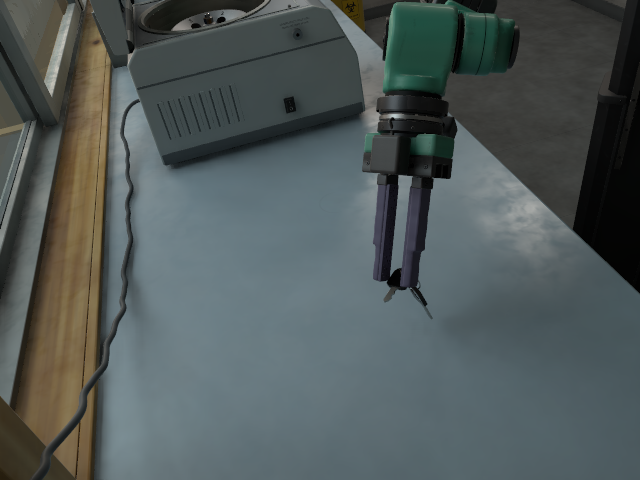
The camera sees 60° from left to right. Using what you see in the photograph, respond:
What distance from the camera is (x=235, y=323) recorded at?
664 millimetres

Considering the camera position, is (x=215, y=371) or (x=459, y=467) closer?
(x=459, y=467)

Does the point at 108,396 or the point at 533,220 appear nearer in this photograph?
the point at 108,396

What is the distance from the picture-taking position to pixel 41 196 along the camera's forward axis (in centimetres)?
90.8

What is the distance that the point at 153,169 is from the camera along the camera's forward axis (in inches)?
38.13

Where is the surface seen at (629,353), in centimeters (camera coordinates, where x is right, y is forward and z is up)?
(31.2, 55.6, -11.4)

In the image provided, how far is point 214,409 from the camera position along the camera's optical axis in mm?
577

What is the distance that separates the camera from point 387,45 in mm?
516

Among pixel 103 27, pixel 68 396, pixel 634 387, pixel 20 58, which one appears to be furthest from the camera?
pixel 20 58

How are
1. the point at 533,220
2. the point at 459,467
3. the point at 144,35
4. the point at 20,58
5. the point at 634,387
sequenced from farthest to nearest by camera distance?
the point at 20,58
the point at 144,35
the point at 533,220
the point at 634,387
the point at 459,467

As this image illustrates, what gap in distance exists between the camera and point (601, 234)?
118.6cm

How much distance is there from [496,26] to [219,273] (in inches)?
17.58

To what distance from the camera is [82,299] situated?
28.32 inches

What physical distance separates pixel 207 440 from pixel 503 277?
1.251ft

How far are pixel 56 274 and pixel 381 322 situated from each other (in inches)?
18.09

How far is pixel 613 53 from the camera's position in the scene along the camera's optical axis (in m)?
2.990

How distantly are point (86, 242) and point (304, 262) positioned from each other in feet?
1.102

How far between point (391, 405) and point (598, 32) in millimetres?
3376

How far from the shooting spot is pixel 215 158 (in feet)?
3.170

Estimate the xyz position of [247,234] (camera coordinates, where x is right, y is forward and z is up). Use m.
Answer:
(-0.104, 0.791, 0.008)

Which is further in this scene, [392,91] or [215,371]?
[215,371]

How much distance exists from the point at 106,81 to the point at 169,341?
85.2cm

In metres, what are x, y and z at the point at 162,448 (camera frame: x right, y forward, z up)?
(-0.158, 0.551, -0.209)
